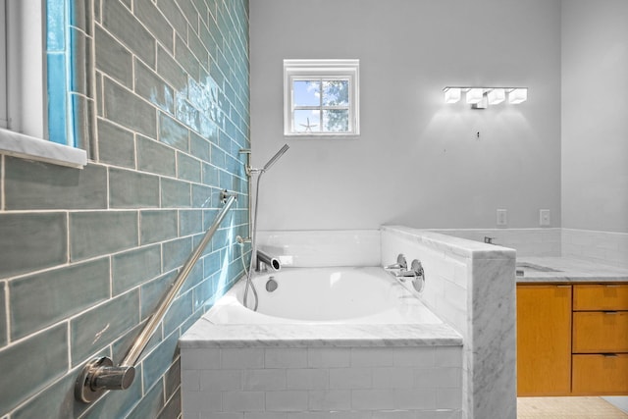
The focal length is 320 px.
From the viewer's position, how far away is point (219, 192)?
158cm

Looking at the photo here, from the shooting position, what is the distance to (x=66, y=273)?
0.58 m

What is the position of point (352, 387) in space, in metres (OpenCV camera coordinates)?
(0.14, 0.62, 1.11)

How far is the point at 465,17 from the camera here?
98.9 inches

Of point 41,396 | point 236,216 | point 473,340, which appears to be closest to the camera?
point 41,396

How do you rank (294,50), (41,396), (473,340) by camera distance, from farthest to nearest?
(294,50), (473,340), (41,396)

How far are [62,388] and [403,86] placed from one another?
102 inches

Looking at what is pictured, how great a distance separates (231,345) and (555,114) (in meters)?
2.92

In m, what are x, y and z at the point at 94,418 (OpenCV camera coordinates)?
(-0.46, 0.43, 0.66)

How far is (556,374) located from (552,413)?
12.0 inches

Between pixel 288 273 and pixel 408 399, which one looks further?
pixel 288 273

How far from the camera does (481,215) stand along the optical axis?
254 centimetres

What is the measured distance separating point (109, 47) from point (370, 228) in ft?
6.76

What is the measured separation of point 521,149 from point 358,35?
1.58 meters

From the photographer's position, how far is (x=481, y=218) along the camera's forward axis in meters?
2.54

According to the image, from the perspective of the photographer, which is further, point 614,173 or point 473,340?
point 614,173

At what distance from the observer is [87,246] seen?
0.64m

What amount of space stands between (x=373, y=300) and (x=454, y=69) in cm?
191

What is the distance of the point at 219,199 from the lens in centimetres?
158

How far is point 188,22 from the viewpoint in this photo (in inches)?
47.8

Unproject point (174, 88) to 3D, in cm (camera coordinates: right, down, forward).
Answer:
(-47, -40, 106)

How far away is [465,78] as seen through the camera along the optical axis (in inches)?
99.3

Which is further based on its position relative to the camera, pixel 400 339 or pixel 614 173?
pixel 614 173
